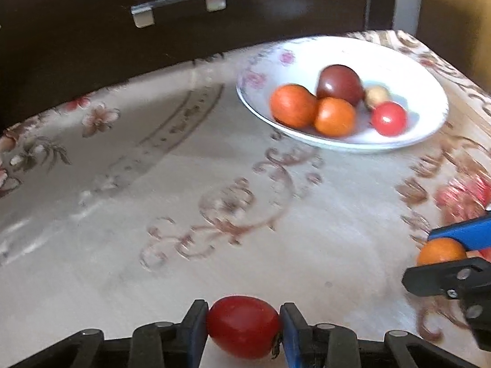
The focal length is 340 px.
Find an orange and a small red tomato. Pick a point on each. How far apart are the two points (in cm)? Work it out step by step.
Orange: at (292, 105), depth ≈ 22.9 cm
Small red tomato: at (245, 326), depth ≈ 13.7 cm
Offset across the image ≈ 13.5 cm
Depth offset = 22.9 - 13.7 = 9.2 cm
Distance = √(offset across the image² + depth offset²) = √(13.5² + 9.2²) = 16.3 cm
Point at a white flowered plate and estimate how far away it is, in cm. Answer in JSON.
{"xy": [290, 62], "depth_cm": 31.1}
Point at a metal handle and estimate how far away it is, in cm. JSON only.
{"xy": [200, 1], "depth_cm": 26.9}
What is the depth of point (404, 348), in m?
0.084
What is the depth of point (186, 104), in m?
0.309
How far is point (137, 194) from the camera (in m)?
0.247
